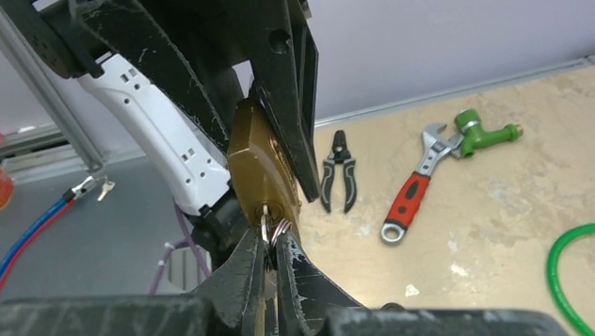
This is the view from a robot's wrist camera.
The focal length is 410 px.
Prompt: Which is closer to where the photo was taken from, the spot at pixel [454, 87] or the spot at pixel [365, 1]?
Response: spot at pixel [365, 1]

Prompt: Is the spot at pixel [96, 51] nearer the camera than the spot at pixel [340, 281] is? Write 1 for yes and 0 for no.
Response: 1

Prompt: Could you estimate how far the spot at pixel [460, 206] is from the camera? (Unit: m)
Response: 0.615

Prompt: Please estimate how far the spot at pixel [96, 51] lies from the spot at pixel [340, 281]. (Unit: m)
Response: 0.409

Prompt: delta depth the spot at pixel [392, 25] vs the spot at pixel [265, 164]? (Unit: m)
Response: 0.576

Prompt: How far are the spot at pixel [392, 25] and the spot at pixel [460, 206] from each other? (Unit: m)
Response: 0.333

